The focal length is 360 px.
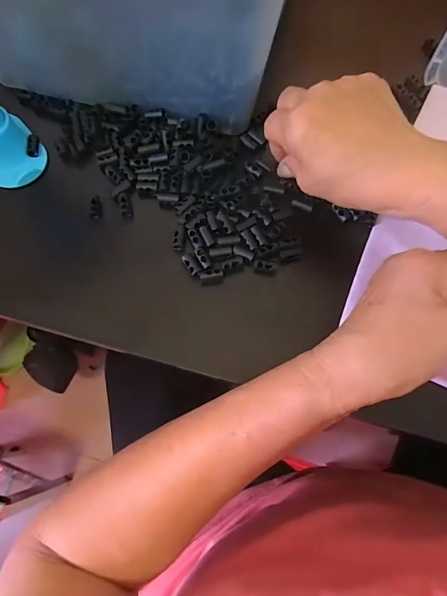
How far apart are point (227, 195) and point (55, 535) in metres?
0.268

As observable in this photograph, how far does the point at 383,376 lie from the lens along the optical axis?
0.199 metres

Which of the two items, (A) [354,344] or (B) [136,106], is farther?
(B) [136,106]

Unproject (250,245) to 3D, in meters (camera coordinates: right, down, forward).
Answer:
(0.021, -0.042, 0.291)

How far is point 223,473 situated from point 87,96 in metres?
0.333

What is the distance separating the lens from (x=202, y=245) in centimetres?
29.2

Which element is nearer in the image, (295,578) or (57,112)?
(295,578)

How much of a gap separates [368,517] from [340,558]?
7.1 centimetres

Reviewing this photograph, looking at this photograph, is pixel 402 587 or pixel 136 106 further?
pixel 136 106

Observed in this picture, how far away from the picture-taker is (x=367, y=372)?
20.0cm

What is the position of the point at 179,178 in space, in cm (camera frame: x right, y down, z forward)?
(-3.8, -10.2, 31.2)

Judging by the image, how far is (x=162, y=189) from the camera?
12.15 inches

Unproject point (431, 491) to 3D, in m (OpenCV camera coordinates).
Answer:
(0.223, 0.207, 0.390)

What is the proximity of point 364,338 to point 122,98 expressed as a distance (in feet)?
0.941

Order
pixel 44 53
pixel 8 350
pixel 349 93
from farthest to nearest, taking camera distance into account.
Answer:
pixel 8 350 > pixel 44 53 > pixel 349 93

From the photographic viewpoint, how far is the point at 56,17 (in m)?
0.296

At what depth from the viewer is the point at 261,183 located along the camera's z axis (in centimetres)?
31.0

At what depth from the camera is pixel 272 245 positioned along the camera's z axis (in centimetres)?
29.0

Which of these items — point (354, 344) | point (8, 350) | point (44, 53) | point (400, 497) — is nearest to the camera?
point (354, 344)

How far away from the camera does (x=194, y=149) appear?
0.310 metres

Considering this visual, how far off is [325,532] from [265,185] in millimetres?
277

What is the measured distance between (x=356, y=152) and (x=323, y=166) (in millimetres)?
21

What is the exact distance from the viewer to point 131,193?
0.314 metres
